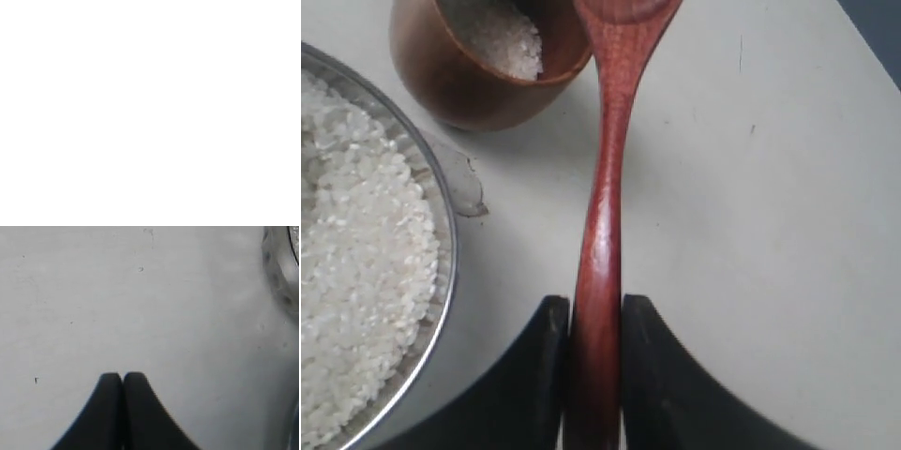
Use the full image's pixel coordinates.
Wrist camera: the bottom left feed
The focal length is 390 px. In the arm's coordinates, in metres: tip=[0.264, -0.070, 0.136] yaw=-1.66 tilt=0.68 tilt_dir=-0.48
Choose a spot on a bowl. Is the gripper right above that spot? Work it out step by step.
Bowl: at (281, 288)
Going straight down, the gripper lands at: (52, 405)
Offset right in the picture ≈ 0.153 m
Offset up in the picture ≈ 0.080 m
Picture right, in the arm's axes = (cos(yaw), sin(yaw)) = (cos(-1.66), sin(-1.66)) = (-0.089, -0.996)
Picture up, in the arm's axes = (-sin(yaw), cos(yaw)) = (0.996, -0.089)
Move = offset right × picture right + offset up × picture up = 0.153 × (-0.089, -0.996) + 0.080 × (0.996, -0.089) = (0.066, -0.160) m
New position = tip + move = (0.264, -0.070) + (0.066, -0.160) = (0.330, -0.230) m
Distance to move = √(0.066² + (-0.160)²) = 0.173 m
Lined up (within 0.02 m)? 0.173 ≥ 0.02, so no
